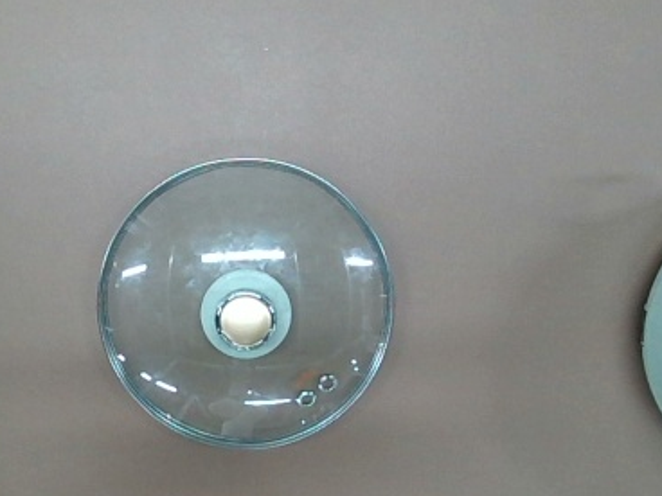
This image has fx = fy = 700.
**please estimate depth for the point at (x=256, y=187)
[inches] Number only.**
21.9

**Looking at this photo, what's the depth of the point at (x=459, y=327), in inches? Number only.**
23.0

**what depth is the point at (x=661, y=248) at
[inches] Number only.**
23.5

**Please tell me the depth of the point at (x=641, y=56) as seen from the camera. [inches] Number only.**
23.0

